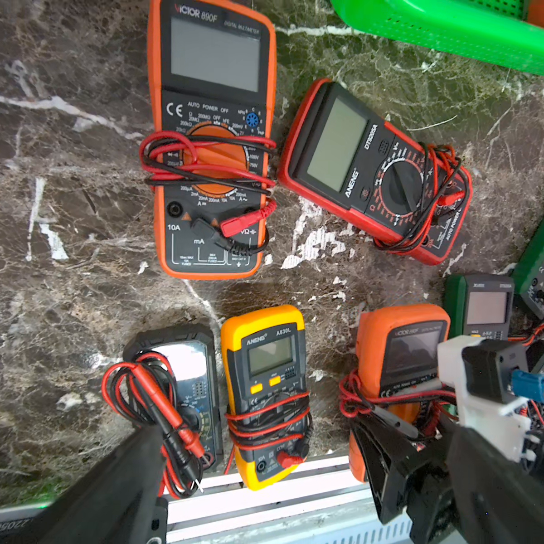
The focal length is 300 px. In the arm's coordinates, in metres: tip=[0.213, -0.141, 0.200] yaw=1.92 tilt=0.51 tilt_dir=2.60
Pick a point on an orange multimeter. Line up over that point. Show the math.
Orange multimeter: pixel (211, 40)
Going straight down, the gripper lands at: (220, 300)
Offset right in the image ≈ -0.004 m
Offset up in the image ≈ 0.170 m
Image right, in the arm's axes = (cos(yaw), sin(yaw)) = (cos(1.92), sin(1.92)) = (-0.342, 0.940)
Image up, in the arm's axes = (-sin(yaw), cos(yaw)) = (-0.940, -0.342)
Move = offset right * image right + offset up * image up = -0.004 * (-0.342, 0.940) + 0.170 * (-0.940, -0.342) = (-0.158, -0.062) m
Target = tip + move = (0.213, -0.141) + (-0.158, -0.062) = (0.055, -0.203) m
Distance to move = sqrt((-0.158)^2 + (-0.062)^2) = 0.170 m
Lined up before moving (within 0.02 m)? 0.170 >= 0.02, so no
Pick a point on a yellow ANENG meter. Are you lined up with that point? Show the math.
Yellow ANENG meter: pixel (262, 337)
Going straight down, the gripper lands at: (220, 300)
Offset right in the image ≈ 0.026 m
Offset up in the image ≈ -0.022 m
Image right, in the arm's axes = (cos(yaw), sin(yaw)) = (cos(1.92), sin(1.92)) = (-0.342, 0.940)
Image up, in the arm's axes = (-sin(yaw), cos(yaw)) = (-0.940, -0.342)
Move = offset right * image right + offset up * image up = 0.026 * (-0.342, 0.940) + (-0.022) * (-0.940, -0.342) = (0.012, 0.032) m
Target = tip + move = (0.213, -0.141) + (0.012, 0.032) = (0.225, -0.109) m
Distance to move = sqrt(0.012^2 + 0.032^2) = 0.034 m
Lined up (within 0.02 m)? 0.034 >= 0.02, so no
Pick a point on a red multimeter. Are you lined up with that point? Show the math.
Red multimeter: pixel (398, 187)
Going straight down, the gripper lands at: (220, 300)
Offset right in the image ≈ 0.153 m
Offset up in the image ≈ 0.089 m
Image right, in the arm's axes = (cos(yaw), sin(yaw)) = (cos(1.92), sin(1.92)) = (-0.342, 0.940)
Image up, in the arm's axes = (-sin(yaw), cos(yaw)) = (-0.940, -0.342)
Move = offset right * image right + offset up * image up = 0.153 * (-0.342, 0.940) + 0.089 * (-0.940, -0.342) = (-0.136, 0.113) m
Target = tip + move = (0.213, -0.141) + (-0.136, 0.113) = (0.077, -0.028) m
Distance to move = sqrt((-0.136)^2 + 0.113^2) = 0.177 m
Lined up (within 0.02 m)? 0.177 >= 0.02, so no
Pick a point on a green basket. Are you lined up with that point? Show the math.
Green basket: pixel (477, 29)
Going straight down, the gripper lands at: (220, 300)
Offset right in the image ≈ 0.155 m
Offset up in the image ≈ 0.179 m
Image right, in the arm's axes = (cos(yaw), sin(yaw)) = (cos(1.92), sin(1.92)) = (-0.342, 0.940)
Image up, in the arm's axes = (-sin(yaw), cos(yaw)) = (-0.940, -0.342)
Move = offset right * image right + offset up * image up = 0.155 * (-0.342, 0.940) + 0.179 * (-0.940, -0.342) = (-0.221, 0.084) m
Target = tip + move = (0.213, -0.141) + (-0.221, 0.084) = (-0.008, -0.057) m
Distance to move = sqrt((-0.221)^2 + 0.084^2) = 0.236 m
Lined up (within 0.02 m)? 0.236 >= 0.02, so no
